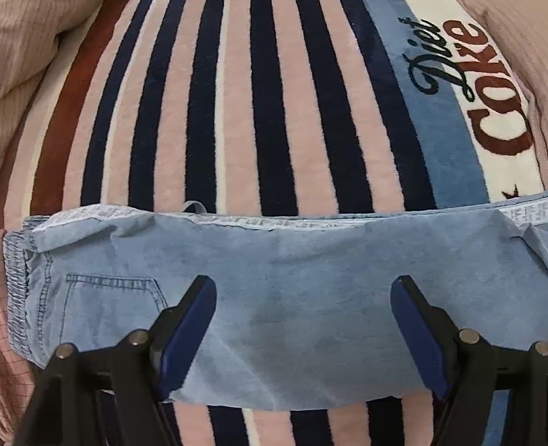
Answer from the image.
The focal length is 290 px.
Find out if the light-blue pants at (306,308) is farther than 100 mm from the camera yes
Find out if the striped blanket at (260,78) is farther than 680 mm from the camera no
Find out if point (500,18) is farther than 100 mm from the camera yes
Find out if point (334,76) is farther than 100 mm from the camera yes
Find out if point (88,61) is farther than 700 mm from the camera no
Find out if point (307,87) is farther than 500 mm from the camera no
